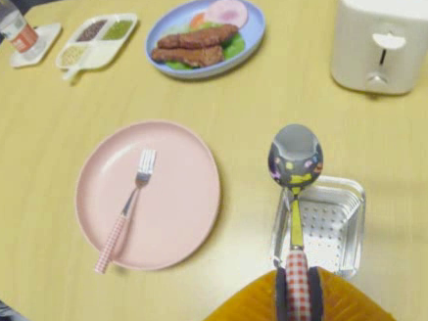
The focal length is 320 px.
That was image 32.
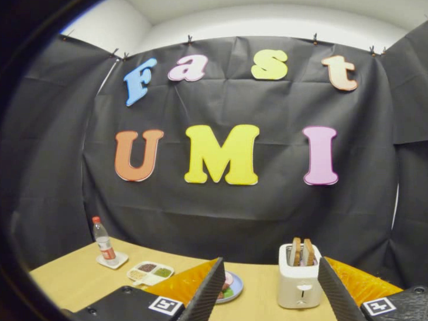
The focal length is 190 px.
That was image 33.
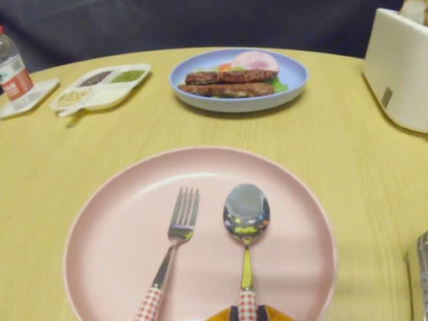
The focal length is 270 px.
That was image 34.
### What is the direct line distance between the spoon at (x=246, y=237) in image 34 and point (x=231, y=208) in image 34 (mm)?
Just about 27 mm.

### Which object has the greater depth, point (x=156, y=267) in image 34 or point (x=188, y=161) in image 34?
Farther: point (x=188, y=161) in image 34

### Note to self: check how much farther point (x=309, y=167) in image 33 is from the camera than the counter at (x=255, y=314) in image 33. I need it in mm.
About 426 mm further away.

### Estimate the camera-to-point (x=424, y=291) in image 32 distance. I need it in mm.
That's 261 mm.

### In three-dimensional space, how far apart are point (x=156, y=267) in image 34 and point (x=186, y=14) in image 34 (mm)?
About 660 mm apart.

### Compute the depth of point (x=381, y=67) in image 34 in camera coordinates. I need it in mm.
Maybe 326 mm.

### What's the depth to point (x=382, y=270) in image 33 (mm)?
Roughly 493 mm from the viewpoint.

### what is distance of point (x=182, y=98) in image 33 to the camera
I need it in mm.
I'd estimate 959 mm.

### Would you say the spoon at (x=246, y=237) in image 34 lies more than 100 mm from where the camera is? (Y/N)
Y

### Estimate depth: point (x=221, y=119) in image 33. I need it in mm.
The depth is 897 mm.

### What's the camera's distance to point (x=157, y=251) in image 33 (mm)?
It's about 755 mm away.

